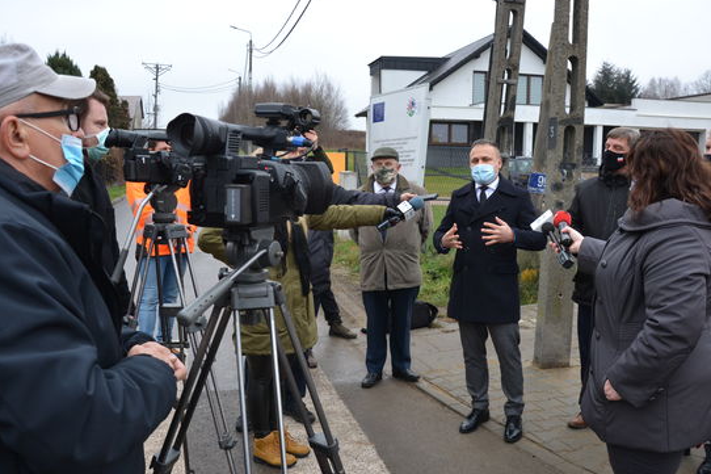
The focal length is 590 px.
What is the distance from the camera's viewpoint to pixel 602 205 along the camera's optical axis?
13.8ft

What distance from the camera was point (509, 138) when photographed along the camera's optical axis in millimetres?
8350

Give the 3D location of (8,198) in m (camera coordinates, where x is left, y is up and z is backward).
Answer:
(0.80, 0.09, -1.37)

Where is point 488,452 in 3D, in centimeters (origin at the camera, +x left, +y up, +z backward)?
(-90, -146, -398)

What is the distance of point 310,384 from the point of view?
7.53 ft

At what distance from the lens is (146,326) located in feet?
17.8

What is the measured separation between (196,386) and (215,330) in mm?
225

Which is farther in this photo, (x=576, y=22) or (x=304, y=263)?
(x=576, y=22)

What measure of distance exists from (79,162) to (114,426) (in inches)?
29.3

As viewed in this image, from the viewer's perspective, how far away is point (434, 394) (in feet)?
16.4

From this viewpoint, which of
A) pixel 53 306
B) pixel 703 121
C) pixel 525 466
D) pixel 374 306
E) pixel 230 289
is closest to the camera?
pixel 53 306

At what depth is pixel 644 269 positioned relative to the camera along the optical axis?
2.33m

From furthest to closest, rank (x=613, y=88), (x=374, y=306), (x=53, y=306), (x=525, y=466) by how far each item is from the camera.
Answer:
(x=613, y=88) > (x=374, y=306) > (x=525, y=466) > (x=53, y=306)

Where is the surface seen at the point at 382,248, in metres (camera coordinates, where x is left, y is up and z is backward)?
(-0.24, -0.11, -5.33)

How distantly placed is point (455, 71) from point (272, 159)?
35918 millimetres

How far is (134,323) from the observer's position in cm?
382

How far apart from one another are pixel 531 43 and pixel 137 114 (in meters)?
41.4

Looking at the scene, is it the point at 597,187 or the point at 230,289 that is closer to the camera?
the point at 230,289

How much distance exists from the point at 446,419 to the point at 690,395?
2.43 metres

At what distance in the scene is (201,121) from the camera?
2.11 meters

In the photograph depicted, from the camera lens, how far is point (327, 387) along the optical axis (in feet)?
17.1

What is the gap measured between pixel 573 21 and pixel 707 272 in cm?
410

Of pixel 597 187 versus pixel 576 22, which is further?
pixel 576 22
